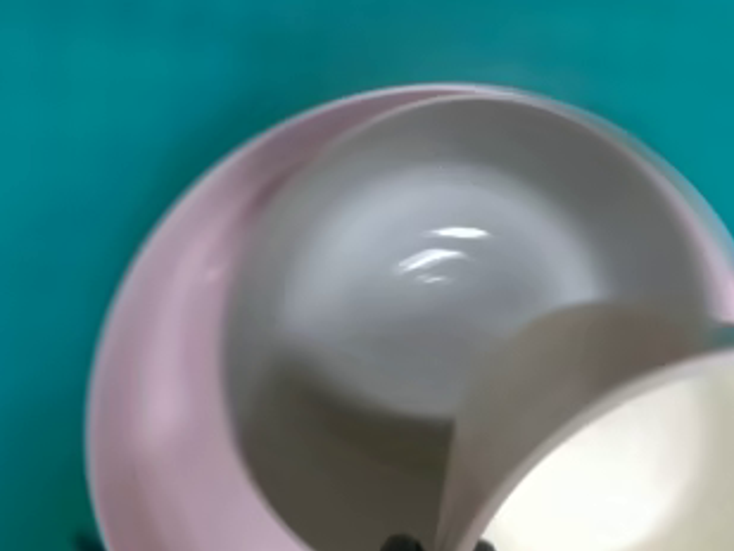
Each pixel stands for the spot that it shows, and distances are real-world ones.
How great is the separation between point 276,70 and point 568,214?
9.1 cm

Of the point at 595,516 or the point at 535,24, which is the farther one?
the point at 535,24

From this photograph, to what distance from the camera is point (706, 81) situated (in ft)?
0.745

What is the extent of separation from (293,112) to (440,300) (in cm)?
6.7

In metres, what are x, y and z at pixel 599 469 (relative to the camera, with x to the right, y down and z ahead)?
(0.041, 0.034, 0.132)

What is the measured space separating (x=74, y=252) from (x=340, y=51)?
9.2 centimetres

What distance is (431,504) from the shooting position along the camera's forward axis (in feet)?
0.713

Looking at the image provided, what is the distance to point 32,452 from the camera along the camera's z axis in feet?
0.723

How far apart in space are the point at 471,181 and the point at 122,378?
10.5 cm

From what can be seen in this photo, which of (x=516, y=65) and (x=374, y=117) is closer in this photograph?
(x=374, y=117)

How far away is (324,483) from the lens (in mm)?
216

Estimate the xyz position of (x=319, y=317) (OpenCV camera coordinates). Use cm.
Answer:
(-1.3, 1.2, 21.5)

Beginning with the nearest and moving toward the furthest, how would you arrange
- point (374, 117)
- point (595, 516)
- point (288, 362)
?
point (595, 516)
point (374, 117)
point (288, 362)

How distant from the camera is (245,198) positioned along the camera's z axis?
20.2cm

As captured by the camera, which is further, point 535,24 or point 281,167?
point 535,24

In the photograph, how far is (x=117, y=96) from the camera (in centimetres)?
21.6

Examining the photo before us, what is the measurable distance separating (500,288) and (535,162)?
38 millimetres

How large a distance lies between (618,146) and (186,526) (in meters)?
0.154

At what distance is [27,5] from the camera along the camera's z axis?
0.213m

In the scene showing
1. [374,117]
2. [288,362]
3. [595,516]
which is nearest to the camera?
[595,516]

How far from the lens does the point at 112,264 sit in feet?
0.718

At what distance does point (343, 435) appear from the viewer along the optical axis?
219mm

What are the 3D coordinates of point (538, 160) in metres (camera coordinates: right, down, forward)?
(0.046, -0.031, 0.205)
